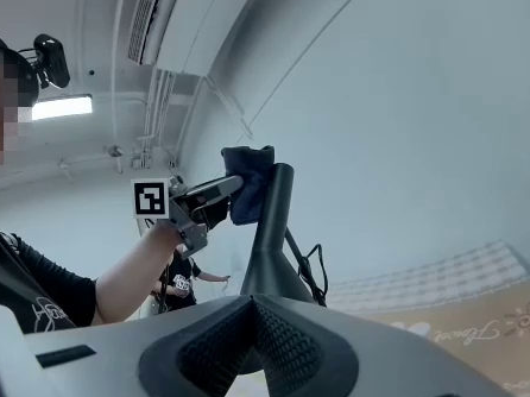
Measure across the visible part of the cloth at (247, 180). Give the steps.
True span ≈ 14.1 cm
Edge pixels: (247, 147), (247, 222)
Span in pixels = 222 − 147 = 75 px
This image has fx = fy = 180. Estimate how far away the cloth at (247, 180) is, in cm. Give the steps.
Depth = focal length × true span ÷ span in pixels = 180 × 14.1 ÷ 75 = 33.8 cm
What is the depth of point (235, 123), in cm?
165.5
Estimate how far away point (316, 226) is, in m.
1.133
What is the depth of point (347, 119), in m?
0.859
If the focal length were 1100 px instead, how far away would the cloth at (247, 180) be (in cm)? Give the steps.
Depth = focal length × true span ÷ span in pixels = 1100 × 14.1 ÷ 75 = 206.8 cm
